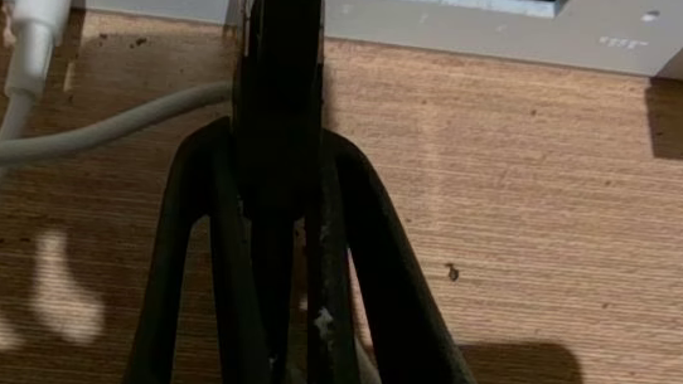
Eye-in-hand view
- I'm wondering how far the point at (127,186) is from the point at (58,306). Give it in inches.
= 0.9
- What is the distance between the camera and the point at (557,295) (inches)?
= 5.6
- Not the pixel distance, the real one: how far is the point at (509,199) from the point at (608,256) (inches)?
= 0.7
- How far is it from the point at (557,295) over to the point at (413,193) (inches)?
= 1.1
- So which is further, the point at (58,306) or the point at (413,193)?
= point at (413,193)
